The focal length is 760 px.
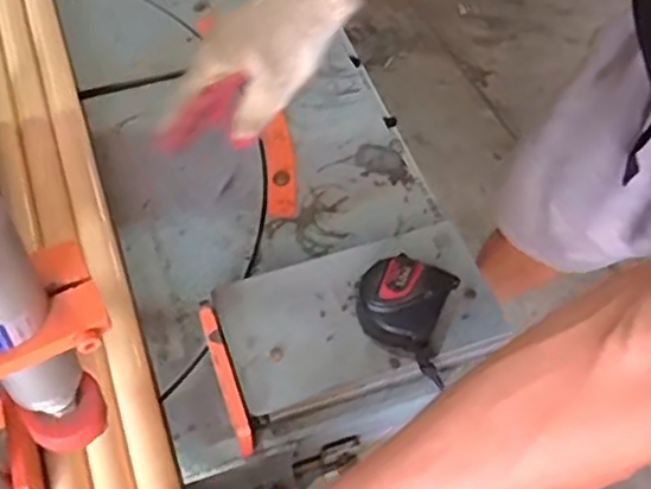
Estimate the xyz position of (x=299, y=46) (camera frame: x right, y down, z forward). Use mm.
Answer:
(-18, -137, 525)

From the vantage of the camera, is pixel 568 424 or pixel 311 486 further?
pixel 311 486

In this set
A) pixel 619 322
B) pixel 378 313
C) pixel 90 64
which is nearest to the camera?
pixel 619 322

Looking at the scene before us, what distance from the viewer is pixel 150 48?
2.397ft

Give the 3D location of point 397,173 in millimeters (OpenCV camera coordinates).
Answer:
(64, -63, 674)

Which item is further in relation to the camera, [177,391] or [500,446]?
[177,391]

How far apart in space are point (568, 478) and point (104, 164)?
1.493 ft

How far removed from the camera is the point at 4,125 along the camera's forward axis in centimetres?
64.3

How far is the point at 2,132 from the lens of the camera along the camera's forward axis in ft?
2.096

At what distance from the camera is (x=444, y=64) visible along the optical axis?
167.8cm

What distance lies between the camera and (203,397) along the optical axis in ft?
1.820

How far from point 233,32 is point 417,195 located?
218mm

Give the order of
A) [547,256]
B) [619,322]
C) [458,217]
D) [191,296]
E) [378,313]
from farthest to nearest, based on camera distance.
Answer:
[458,217] → [547,256] → [191,296] → [378,313] → [619,322]

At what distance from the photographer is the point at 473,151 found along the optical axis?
1608mm

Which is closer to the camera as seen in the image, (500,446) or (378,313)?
(500,446)

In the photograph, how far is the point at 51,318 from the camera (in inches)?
12.62

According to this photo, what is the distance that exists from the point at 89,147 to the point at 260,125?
0.619 ft

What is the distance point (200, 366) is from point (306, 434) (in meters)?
0.095

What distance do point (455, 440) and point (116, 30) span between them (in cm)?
54.1

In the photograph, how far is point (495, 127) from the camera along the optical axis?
63.67 inches

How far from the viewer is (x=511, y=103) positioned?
5.335 feet

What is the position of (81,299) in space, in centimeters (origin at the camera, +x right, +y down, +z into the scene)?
(-10.7, 2.4, 32.7)

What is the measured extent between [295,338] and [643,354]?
10.14 inches
